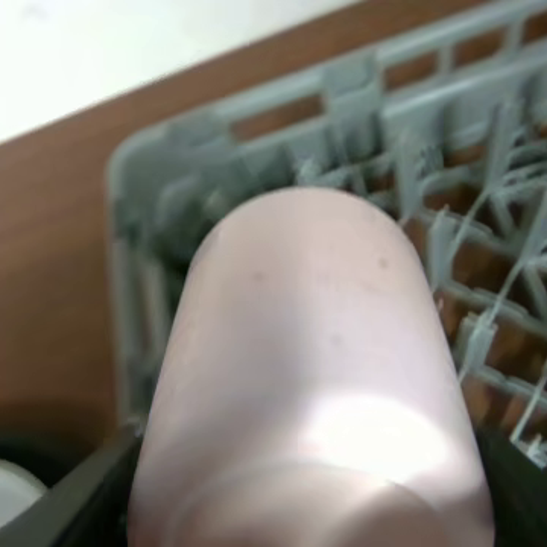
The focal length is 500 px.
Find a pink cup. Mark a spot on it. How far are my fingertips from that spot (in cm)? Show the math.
Where the fingertips would meet: at (292, 453), depth ≈ 9.5 cm
Pink cup: at (306, 365), depth ≈ 8.0 cm
Forward = object depth - fingertip depth = 8.0 - 9.5 = -1.5 cm
Right of the fingertips ≈ 0.2 cm
Down from the fingertips ≈ -2.0 cm
Total distance = √(forward² + right² + down²) = √((-1.5)² + 0.2² + (-2.0)²) = 2.5 cm
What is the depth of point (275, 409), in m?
0.074
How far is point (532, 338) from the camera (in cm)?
28.3
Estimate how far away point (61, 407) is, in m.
0.355
